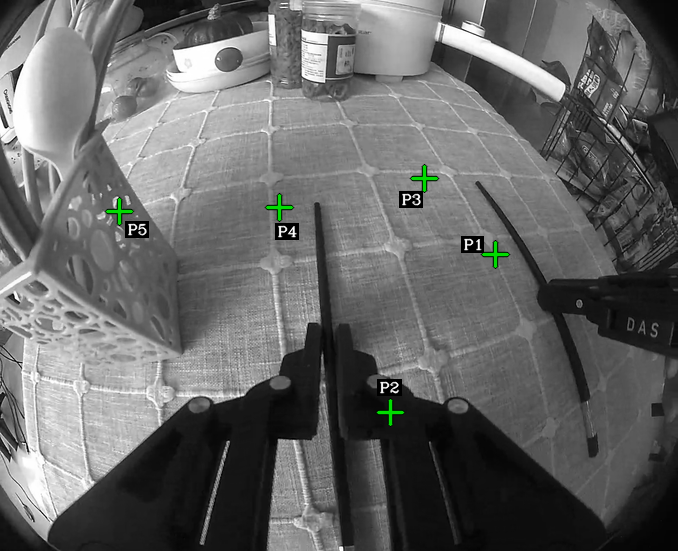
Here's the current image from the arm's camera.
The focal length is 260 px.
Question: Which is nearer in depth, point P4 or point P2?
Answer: point P2

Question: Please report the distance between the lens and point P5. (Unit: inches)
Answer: 3.5 in

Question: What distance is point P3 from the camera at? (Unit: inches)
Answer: 7.3 in

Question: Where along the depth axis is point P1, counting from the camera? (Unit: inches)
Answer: 6.0 in

